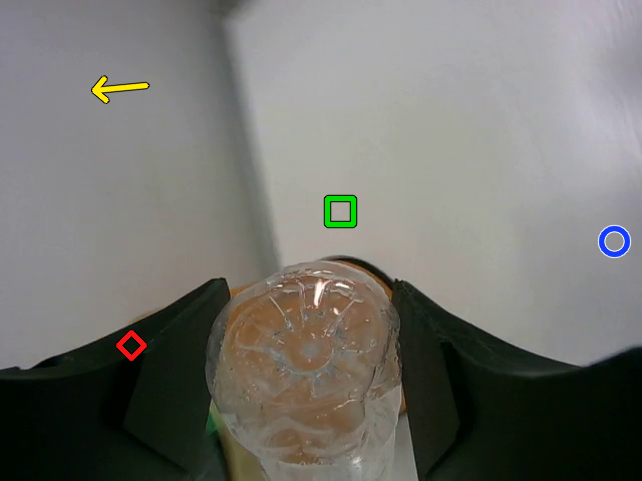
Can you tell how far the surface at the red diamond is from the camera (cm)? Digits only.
8.4
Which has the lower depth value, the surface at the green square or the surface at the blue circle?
surface at the blue circle
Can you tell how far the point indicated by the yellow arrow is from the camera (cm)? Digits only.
54.9
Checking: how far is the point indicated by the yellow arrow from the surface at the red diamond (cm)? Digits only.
59.2
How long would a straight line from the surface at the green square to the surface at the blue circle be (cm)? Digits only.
30.7
